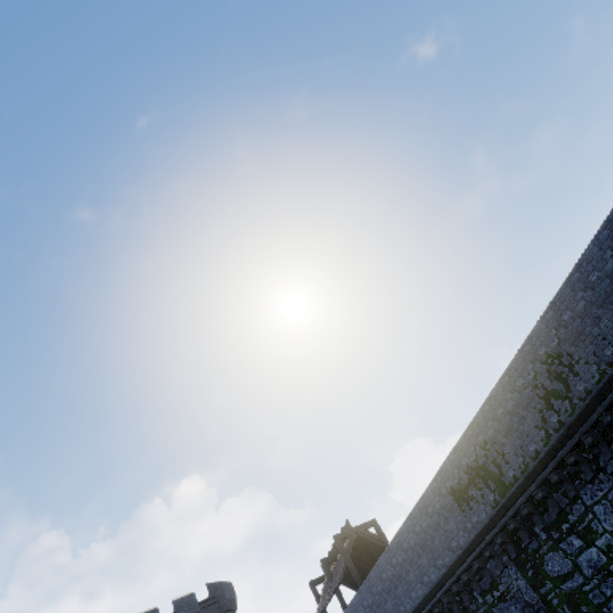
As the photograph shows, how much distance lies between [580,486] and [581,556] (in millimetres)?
2296

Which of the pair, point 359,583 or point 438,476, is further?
point 359,583

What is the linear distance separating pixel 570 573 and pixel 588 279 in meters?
9.83

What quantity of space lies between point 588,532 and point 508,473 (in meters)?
2.70

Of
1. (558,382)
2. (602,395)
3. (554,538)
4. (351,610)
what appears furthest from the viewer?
(351,610)

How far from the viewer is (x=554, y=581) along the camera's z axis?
1853cm

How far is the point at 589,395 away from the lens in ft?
51.4

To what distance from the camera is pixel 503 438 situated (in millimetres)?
18710

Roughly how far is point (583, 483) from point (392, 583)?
12.5 meters

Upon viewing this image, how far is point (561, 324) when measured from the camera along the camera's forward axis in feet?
52.7

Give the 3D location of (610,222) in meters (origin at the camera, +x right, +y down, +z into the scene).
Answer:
(8.35, -2.44, 14.25)

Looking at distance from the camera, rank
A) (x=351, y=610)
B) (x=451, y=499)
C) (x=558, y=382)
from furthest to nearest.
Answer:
1. (x=351, y=610)
2. (x=451, y=499)
3. (x=558, y=382)

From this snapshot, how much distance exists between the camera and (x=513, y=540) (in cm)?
1977

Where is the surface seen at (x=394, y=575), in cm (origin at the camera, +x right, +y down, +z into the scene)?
(403, 1239, 2567)

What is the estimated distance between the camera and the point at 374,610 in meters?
27.6

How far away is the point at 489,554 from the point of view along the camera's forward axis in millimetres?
20422

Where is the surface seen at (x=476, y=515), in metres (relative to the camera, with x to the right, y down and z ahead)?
(6.34, 7.64, 20.42)

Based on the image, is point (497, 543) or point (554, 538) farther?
point (497, 543)

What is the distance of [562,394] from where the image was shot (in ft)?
54.0

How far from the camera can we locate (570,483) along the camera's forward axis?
17266 millimetres

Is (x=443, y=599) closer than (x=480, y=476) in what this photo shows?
No

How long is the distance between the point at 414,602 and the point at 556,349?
14702 mm

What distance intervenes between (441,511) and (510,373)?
745 cm
